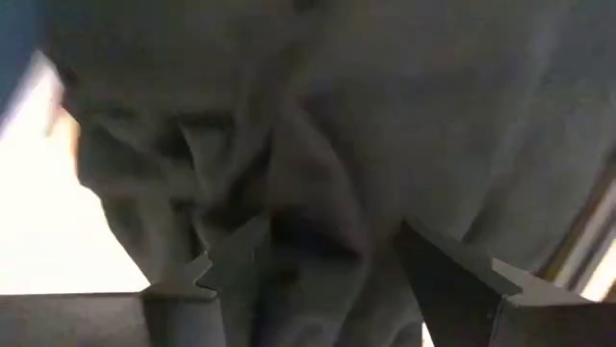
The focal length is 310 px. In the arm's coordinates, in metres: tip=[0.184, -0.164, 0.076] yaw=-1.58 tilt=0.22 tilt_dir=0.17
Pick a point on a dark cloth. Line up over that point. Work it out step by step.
Dark cloth: pixel (318, 125)
Going straight down, the gripper lands at: (337, 215)
Error right in the image ≈ -0.007 m
Error up in the image ≈ 0.035 m
Image right, in the arm's axes = (cos(yaw), sin(yaw)) = (cos(-1.58), sin(-1.58)) = (-0.009, -1.000)
Image up, in the arm's axes = (-sin(yaw), cos(yaw)) = (1.000, -0.009)
Move = error right · image right + error up · image up = -0.007 · (-0.009, -1.000) + 0.035 · (1.000, -0.009) = (0.035, 0.007) m
Target = tip + move = (0.184, -0.164) + (0.035, 0.007) = (0.219, -0.157) m
Distance to move = √(0.035² + 0.007²) = 0.036 m
Lined up already (within 0.02 m)? 0.036 ≥ 0.02, so no
